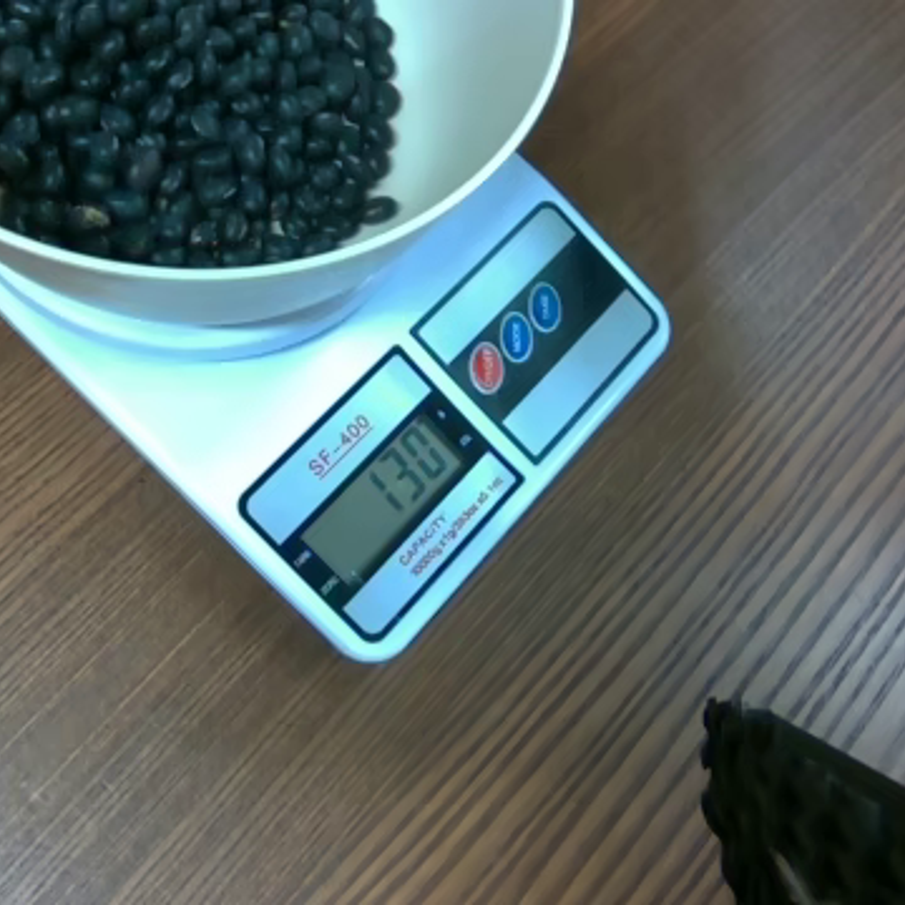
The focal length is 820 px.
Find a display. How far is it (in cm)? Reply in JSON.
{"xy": [395, 488], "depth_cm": 23.6}
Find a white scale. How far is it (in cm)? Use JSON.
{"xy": [368, 443], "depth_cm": 23.6}
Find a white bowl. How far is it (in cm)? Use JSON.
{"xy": [478, 49], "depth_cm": 21.4}
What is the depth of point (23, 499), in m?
0.237
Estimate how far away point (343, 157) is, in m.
0.223
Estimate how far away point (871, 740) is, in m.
0.263
